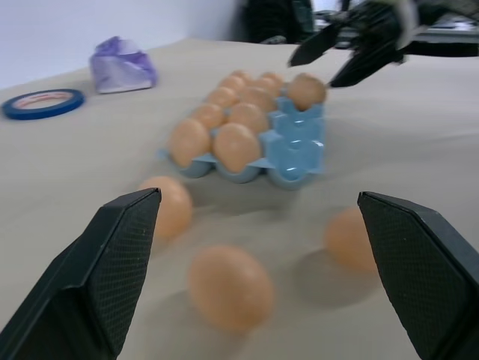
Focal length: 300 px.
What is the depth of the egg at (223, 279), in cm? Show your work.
Actual size ≈ 4.6 cm
Endpoints: (200, 251), (259, 325)
Apparent size = √((259 - 200)² + (325 - 251)²) = 95 px
Depth = focal length · actual size / apparent size = 300 · 4.6 / 95 = 14.5 cm
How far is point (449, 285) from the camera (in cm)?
6.1
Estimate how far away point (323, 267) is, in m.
0.18
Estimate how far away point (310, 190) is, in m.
0.25
